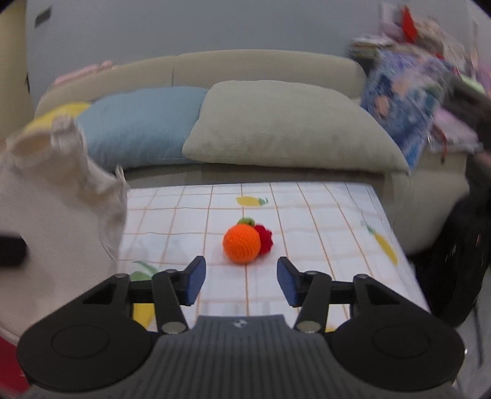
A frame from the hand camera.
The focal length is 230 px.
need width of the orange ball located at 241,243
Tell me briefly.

I'd say 0.042 m.

